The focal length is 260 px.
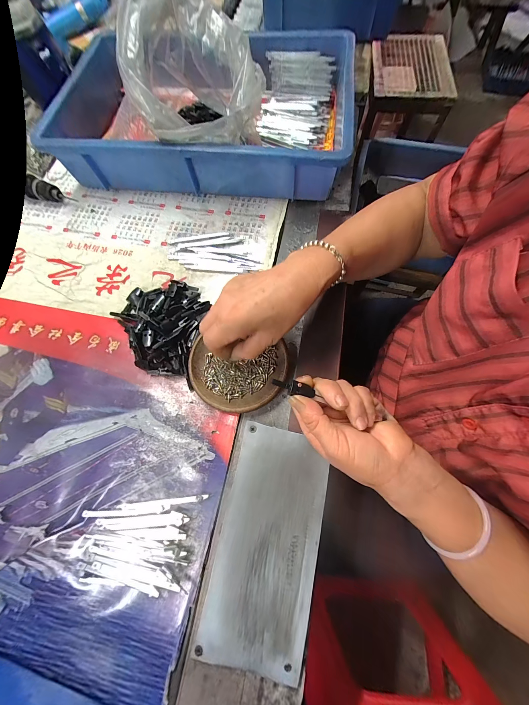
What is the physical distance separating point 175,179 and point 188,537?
0.460 metres

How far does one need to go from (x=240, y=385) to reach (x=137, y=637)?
24.8 centimetres

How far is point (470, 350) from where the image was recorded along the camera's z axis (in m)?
0.238

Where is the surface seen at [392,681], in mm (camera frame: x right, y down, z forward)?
(328, 845, 656)

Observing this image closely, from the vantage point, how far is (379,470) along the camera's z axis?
21.6cm

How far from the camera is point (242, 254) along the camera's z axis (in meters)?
0.359

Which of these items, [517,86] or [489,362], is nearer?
[489,362]

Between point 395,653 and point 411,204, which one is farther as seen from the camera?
point 395,653

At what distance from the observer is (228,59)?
0.323 metres

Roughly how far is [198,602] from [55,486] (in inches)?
7.56

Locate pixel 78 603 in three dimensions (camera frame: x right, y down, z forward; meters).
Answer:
(-0.178, 0.240, 0.244)

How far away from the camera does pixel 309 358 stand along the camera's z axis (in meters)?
0.313

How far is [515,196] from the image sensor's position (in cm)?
18.0

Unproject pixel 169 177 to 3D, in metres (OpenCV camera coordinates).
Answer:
(-0.139, -0.258, 0.377)

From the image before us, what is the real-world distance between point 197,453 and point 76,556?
0.491 ft

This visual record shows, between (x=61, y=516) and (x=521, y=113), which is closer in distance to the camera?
(x=521, y=113)

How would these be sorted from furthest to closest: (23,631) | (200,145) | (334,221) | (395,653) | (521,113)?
1. (395,653)
2. (334,221)
3. (200,145)
4. (23,631)
5. (521,113)

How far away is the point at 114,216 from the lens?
1.318 ft

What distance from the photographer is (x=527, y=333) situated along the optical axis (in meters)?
0.206

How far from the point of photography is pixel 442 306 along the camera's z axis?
24.8 cm

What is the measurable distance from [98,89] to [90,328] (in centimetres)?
42.2

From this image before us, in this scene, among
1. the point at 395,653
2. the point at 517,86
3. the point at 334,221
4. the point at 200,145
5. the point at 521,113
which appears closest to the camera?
the point at 521,113

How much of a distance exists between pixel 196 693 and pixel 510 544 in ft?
1.006
